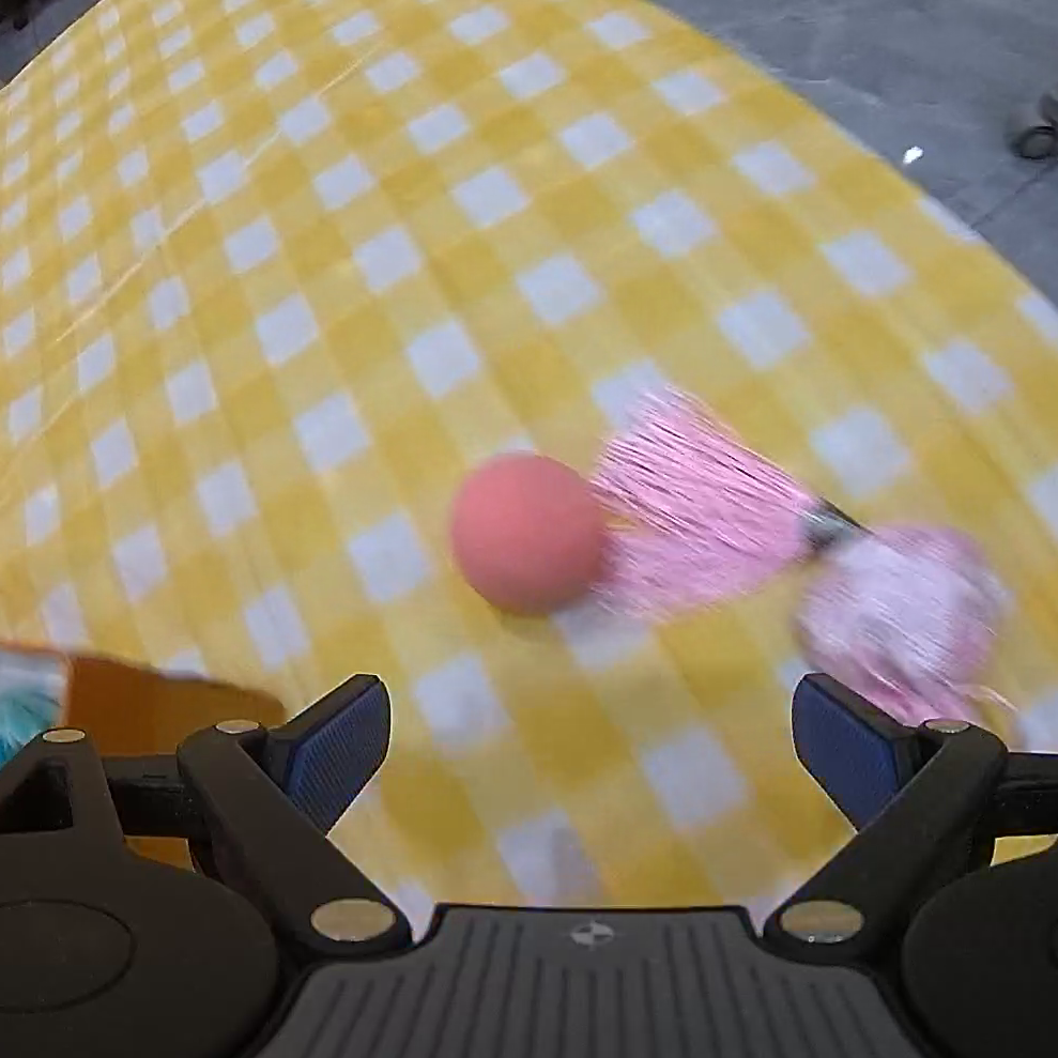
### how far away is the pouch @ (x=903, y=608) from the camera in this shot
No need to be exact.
22 centimetres

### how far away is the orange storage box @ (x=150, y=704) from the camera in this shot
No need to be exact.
22 centimetres

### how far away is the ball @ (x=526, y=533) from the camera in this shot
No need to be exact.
24 centimetres

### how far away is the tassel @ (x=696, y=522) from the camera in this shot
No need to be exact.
27 centimetres

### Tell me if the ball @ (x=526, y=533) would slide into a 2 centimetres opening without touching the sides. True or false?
false

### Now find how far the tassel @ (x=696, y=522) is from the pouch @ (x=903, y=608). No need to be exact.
8 centimetres

